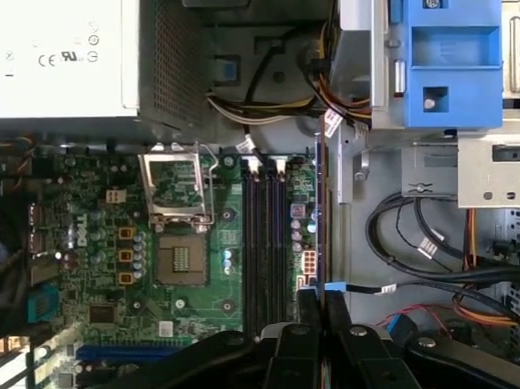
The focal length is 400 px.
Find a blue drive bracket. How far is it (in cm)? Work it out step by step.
Pixel: (443, 32)
Edges: (401, 32), (500, 32)
Size in pixels = 500 − 401 = 99 px
True size ≈ 4.1 cm
Distance = focal length × true size ÷ size in pixels = 400 × 4.1 ÷ 99 = 16.6 cm
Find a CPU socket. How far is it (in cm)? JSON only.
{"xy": [179, 220], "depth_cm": 31.6}
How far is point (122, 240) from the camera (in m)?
0.325
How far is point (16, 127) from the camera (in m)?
0.212
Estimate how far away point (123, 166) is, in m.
0.316
